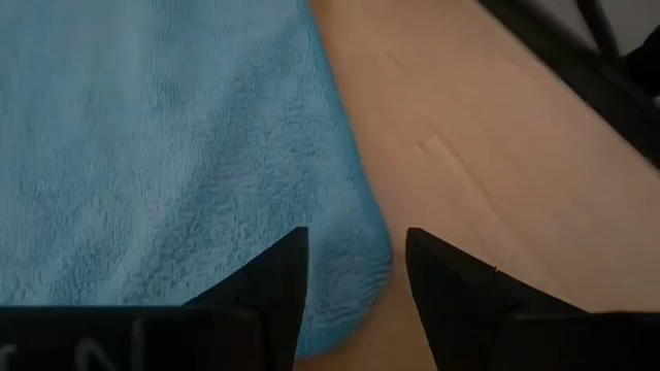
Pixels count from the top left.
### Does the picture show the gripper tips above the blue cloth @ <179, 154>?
no

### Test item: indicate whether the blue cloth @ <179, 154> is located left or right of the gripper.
left

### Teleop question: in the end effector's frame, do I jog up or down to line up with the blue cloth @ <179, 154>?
up

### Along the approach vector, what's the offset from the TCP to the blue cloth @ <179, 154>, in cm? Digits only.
4.2

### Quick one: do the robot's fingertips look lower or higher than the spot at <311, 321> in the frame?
higher

